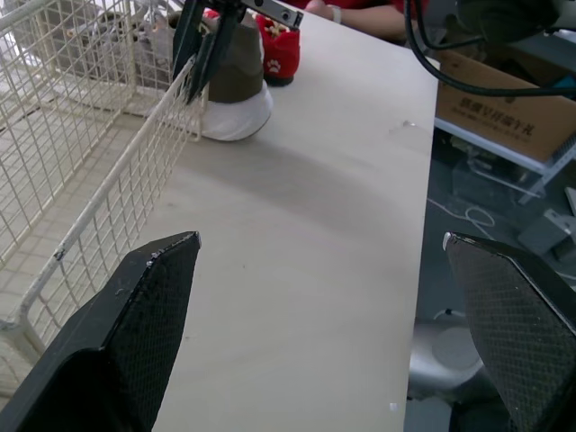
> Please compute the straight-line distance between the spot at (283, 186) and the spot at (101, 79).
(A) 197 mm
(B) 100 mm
(A)
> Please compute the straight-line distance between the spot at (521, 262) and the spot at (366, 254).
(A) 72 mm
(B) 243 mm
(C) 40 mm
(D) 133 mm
(B)
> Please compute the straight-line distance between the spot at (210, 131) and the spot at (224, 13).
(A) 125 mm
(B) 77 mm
(A)
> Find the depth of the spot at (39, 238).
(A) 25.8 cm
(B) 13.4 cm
(A)
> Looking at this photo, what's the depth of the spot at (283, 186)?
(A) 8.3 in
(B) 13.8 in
(B)
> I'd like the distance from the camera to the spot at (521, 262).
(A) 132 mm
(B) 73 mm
(B)
